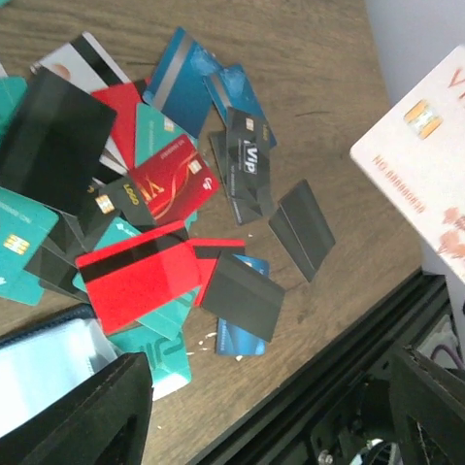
To grab the black VIP card seen at (x=46, y=161) from the side while staying clear of the red card seen at (x=132, y=276), approach from its left or right side, camera's view?
left
Looking at this photo, which side of the black VIP card seen at (x=46, y=161) holds the red card seen at (x=132, y=276), right or left?
right
